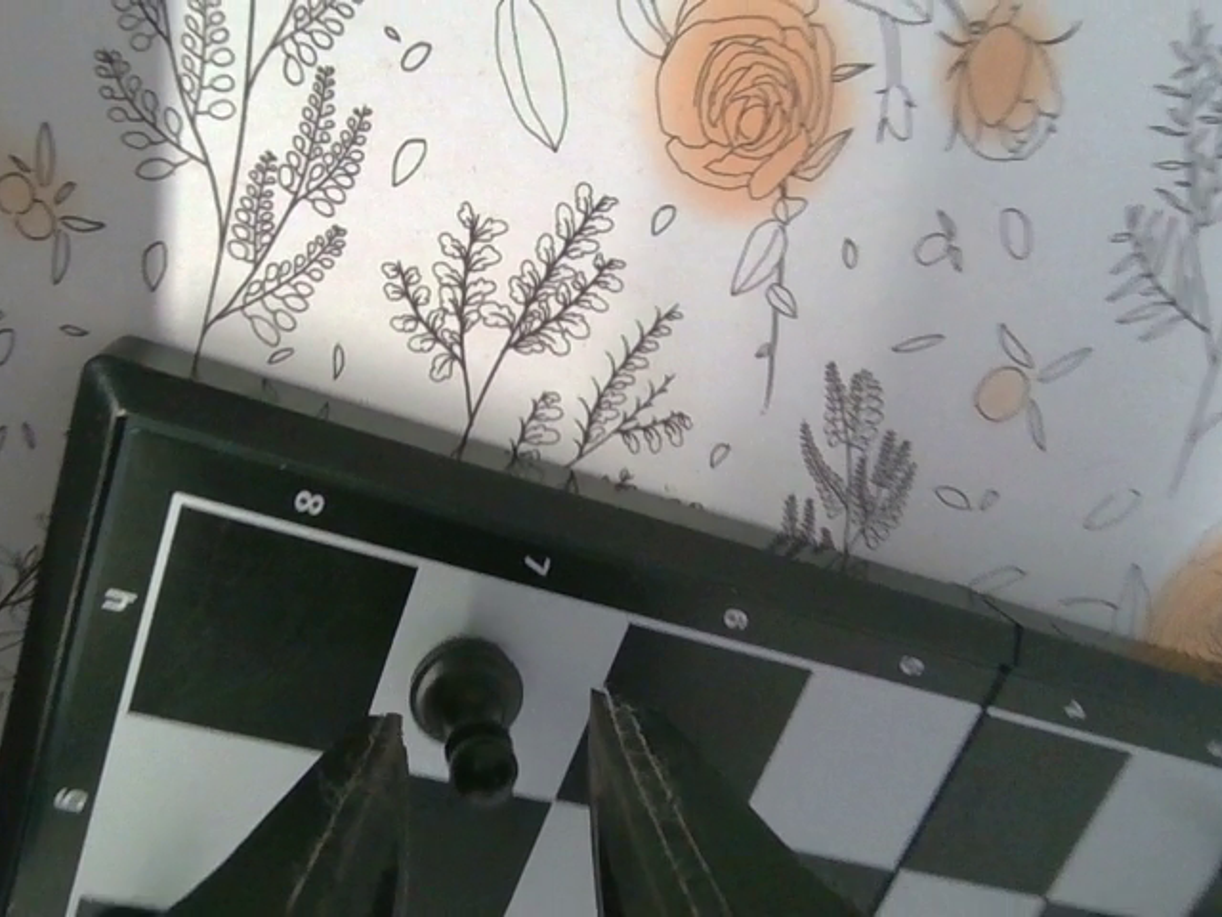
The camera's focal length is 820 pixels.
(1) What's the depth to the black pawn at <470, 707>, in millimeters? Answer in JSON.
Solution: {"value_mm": 107}
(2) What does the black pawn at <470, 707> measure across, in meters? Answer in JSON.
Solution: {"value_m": 0.013}
